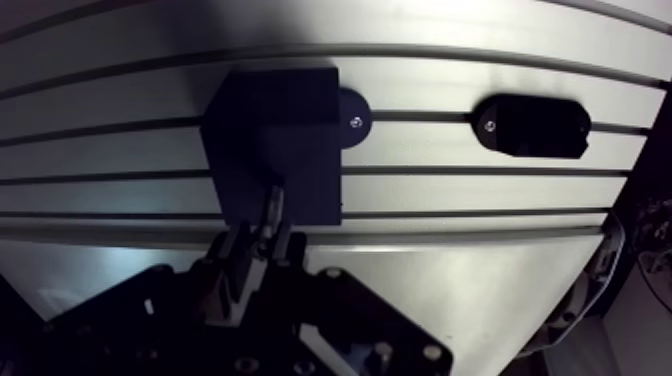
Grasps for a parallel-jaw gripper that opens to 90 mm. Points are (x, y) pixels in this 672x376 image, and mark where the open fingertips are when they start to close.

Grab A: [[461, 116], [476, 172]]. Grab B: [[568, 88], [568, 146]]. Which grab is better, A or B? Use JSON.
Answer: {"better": "B", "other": "slips"}

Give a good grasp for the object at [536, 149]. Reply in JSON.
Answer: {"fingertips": [[546, 161], [560, 77]]}

